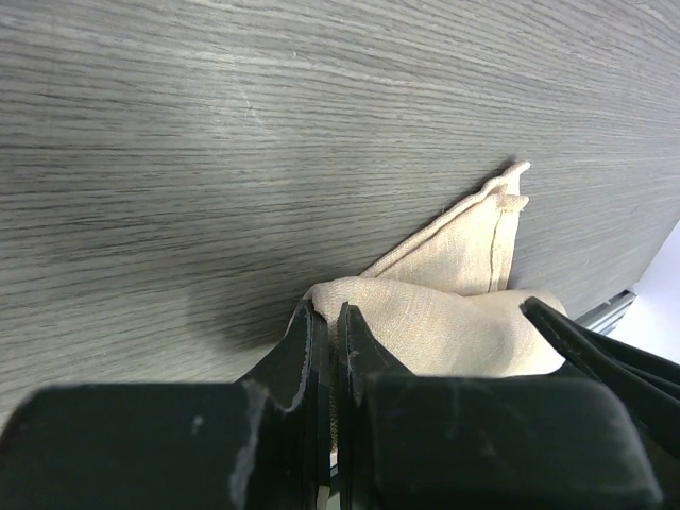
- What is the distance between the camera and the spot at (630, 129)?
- 11.6 inches or so.
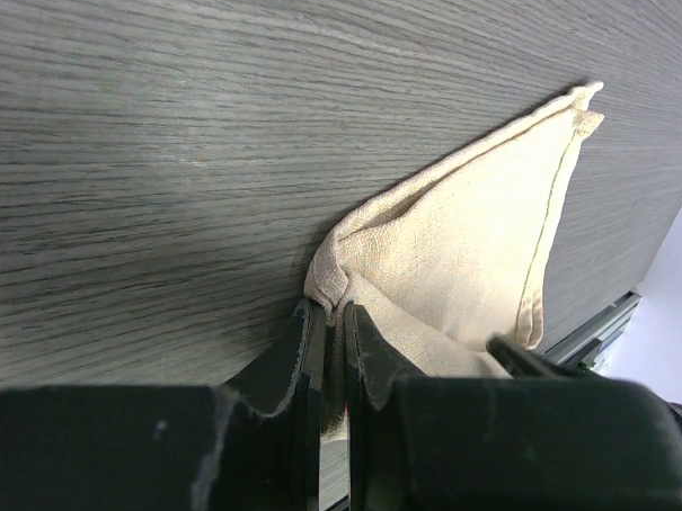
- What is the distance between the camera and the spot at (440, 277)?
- 8.1 inches or so.
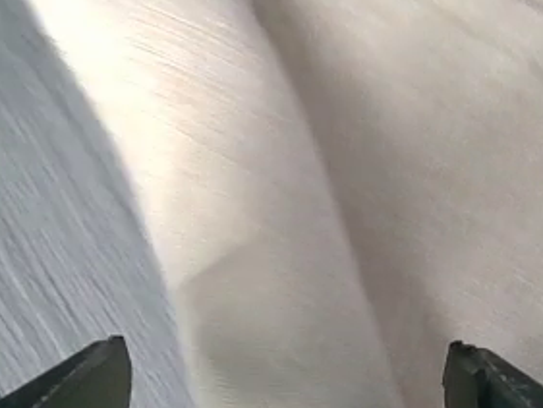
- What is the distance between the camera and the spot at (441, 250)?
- 6.8 inches or so.
